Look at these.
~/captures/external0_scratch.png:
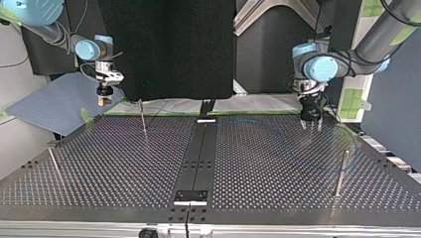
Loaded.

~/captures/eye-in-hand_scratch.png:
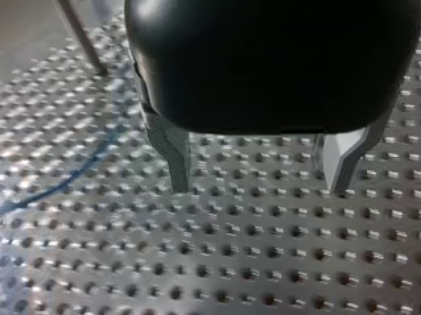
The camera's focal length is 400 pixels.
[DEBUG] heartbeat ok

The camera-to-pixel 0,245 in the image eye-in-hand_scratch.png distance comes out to 11.3 in.
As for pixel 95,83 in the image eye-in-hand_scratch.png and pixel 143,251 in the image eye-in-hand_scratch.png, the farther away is pixel 95,83 in the image eye-in-hand_scratch.png.
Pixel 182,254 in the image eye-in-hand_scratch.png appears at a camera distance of 10.0 in.
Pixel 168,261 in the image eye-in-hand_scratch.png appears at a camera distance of 10.0 in.
